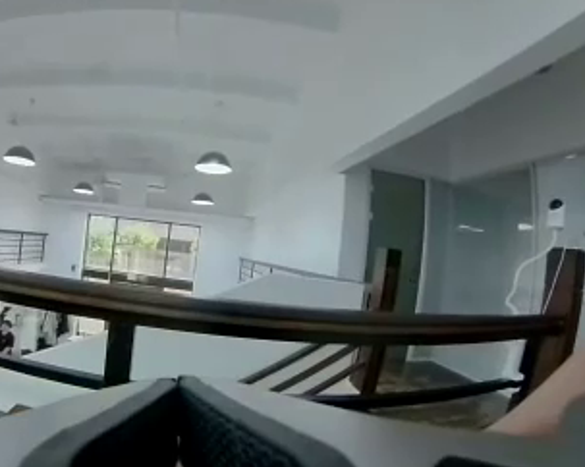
Locate a dark railing with one point. Answer n/a if you can't see it.
Answer: (141,317)
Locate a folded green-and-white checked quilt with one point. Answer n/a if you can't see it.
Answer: n/a
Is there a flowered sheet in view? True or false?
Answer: False
